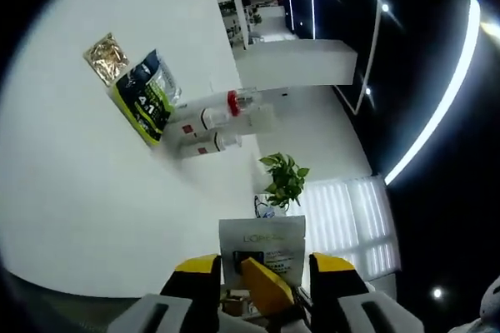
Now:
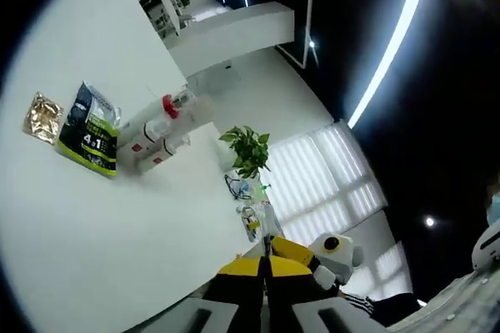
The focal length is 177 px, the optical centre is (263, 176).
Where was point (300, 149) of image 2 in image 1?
[332, 193]
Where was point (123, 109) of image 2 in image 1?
[183, 92]
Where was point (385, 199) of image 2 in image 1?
[400, 263]
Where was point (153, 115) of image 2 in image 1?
[214, 105]
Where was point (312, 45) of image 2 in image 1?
[368, 92]
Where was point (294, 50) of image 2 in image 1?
[350, 94]
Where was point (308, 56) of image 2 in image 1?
[362, 103]
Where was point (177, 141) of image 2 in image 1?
[230, 138]
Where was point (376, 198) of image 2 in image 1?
[391, 260]
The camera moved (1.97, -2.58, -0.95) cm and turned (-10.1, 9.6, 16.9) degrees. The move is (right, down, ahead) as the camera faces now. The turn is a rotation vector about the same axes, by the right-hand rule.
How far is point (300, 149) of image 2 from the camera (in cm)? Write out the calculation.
In image 1: (332, 193)
Lens distortion: small
With the camera's turn undone = (332, 193) rotated by (10.1, -9.6, -16.9) degrees = (298, 146)
Parallax in y = 146 - 149 = -3 px, too small to triangulate
Depth by eye: about 273.5 cm
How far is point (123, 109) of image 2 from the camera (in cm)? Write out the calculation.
In image 1: (183, 92)
Lens distortion: too large to triangulate
Depth by eye: about 26.7 cm
